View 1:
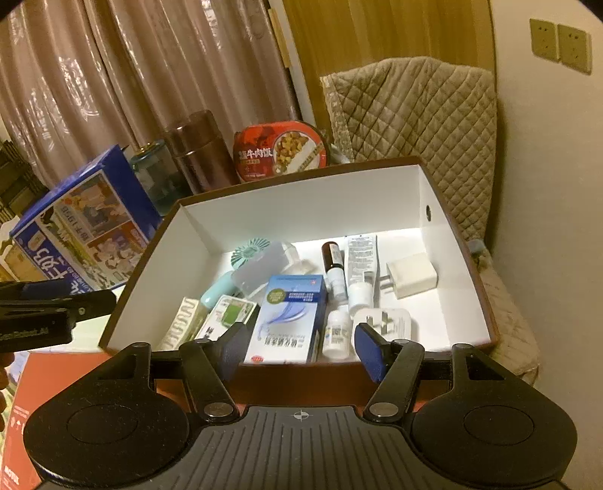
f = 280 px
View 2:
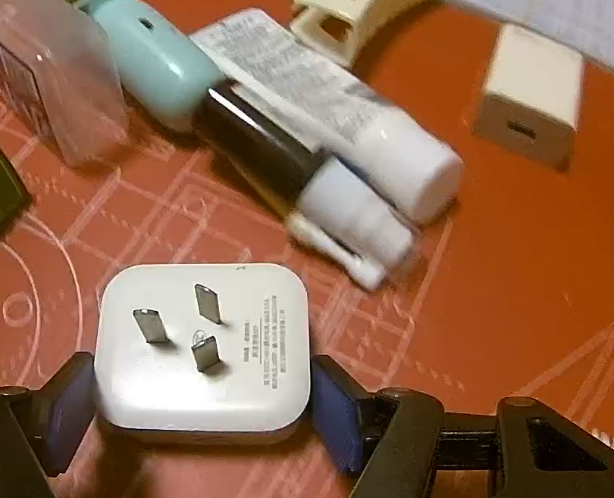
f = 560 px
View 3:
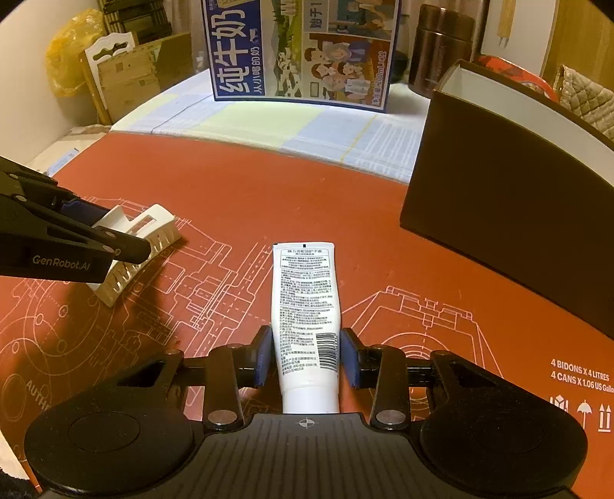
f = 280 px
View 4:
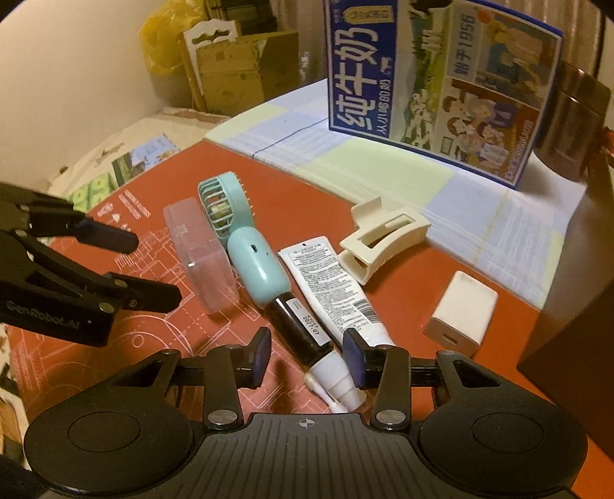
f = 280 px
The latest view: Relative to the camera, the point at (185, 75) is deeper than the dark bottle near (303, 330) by 977 mm.
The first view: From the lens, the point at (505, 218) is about 669 mm away.
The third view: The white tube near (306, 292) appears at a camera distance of 164 mm.
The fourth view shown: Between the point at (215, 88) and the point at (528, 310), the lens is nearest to the point at (528, 310).
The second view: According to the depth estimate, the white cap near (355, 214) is 180 mm from the camera.
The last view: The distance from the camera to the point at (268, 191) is 307 mm.
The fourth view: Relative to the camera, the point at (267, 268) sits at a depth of 198 mm.
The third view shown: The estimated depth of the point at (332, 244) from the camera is 212 mm.
